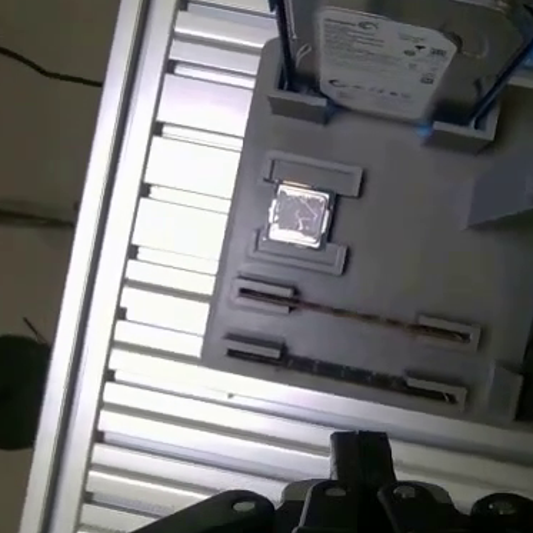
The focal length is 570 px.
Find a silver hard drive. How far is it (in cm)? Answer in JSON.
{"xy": [419, 39], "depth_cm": 23.3}
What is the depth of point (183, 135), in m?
0.355
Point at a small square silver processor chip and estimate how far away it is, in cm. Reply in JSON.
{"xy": [299, 215], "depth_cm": 33.3}
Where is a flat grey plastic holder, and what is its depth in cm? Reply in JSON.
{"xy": [426, 247], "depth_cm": 34.3}
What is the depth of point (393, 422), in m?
0.353
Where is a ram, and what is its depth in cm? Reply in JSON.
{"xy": [355, 315], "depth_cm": 34.2}
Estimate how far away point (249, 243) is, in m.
0.337
